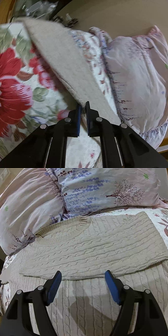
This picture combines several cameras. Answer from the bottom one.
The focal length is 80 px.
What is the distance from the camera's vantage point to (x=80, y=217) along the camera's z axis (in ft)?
0.745

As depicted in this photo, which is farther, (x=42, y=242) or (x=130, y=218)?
(x=42, y=242)

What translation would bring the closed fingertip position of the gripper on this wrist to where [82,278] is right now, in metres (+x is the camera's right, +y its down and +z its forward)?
(-0.004, 0.009, 0.008)

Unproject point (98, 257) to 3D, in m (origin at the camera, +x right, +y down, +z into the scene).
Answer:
(0.028, 0.010, 0.149)

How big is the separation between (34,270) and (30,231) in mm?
166

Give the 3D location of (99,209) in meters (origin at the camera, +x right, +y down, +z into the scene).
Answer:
(0.052, -0.144, 0.241)

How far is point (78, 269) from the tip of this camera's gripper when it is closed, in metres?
0.024

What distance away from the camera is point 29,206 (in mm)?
196

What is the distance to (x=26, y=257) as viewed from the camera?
0.248m

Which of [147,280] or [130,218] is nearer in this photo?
[147,280]

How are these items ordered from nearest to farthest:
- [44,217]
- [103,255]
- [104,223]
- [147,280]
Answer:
1. [147,280]
2. [103,255]
3. [104,223]
4. [44,217]

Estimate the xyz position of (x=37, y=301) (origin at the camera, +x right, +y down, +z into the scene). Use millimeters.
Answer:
(-42, 45, 53)

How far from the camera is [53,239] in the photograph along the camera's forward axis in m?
0.239

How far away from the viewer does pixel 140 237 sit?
5.09 inches

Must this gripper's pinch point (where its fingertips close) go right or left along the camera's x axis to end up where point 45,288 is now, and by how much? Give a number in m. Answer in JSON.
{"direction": "left", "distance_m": 0.044}

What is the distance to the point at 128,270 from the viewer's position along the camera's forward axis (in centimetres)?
11.2

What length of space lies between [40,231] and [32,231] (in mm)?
37

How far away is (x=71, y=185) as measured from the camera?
0.180m

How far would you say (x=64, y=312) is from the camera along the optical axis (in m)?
0.107

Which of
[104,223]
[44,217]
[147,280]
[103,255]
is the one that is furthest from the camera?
[44,217]

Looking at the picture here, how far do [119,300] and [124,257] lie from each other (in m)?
0.085

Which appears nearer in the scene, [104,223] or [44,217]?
[104,223]

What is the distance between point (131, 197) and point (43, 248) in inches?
13.27

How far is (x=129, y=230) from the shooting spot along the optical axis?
154mm

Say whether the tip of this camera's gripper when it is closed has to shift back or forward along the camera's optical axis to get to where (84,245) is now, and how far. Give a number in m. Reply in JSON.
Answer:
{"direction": "forward", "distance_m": 0.050}

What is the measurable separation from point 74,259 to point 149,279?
0.490 feet

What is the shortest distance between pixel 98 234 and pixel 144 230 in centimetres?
11.1
